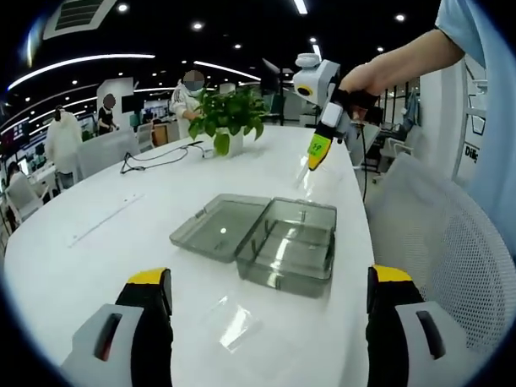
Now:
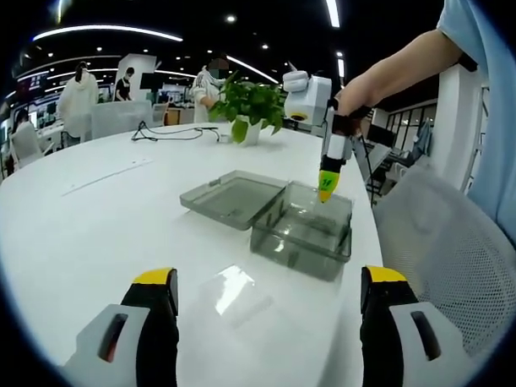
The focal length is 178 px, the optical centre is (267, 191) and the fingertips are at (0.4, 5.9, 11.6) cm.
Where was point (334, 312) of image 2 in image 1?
[323, 327]
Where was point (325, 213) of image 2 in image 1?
[312, 223]
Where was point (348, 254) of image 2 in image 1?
[329, 277]
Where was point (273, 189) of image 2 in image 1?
[257, 208]
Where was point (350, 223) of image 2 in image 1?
[334, 236]
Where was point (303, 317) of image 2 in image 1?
[293, 335]
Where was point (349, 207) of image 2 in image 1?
[334, 216]
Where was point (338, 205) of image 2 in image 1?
[323, 214]
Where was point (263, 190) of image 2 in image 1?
[248, 211]
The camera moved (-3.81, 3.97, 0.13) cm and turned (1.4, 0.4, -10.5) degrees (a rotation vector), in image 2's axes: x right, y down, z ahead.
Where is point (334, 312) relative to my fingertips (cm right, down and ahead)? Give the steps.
Same point in image 1: (323, 327)
Lens distortion: too large to triangulate
Estimated depth ≈ 14.6 cm
Right of the camera ≈ 7.1 cm
Down from the camera ≈ 12.7 cm
From the fingertips = (right, down, depth) - fingertips = (7.1, 12.7, 14.6) - (0.4, 5.9, 11.6) = (6.7, 6.8, 3.0) cm
Would closing now pinch that exact spot? no
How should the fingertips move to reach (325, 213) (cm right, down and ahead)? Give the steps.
Same point in image 1: (312, 223)
Lens distortion: small
With the camera's turn undone = (312, 223) rotated by (-1.4, -0.4, 10.5) degrees = (304, 235)
Parallax in y = 235 - 213 = 22 px
Pixels from centre = 235 - 191 = 44 px
Depth = (focal length · move down - pixels from centre · move ahead) / parallax = (178 · 3.97 - 44 · 0.13) / 22 = (706.66 - 5.72) / 22 = 700.94 / 22 = 31.9 cm
Right of the camera ≈ 10.8 cm
Down from the camera ≈ 4.1 cm
From the fingertips = (right, down, depth) - fingertips = (10.8, 4.1, 31.9) - (0.4, 5.9, 11.6) = (10.4, -1.8, 20.3) cm
Would closing now pinch that exact spot? no
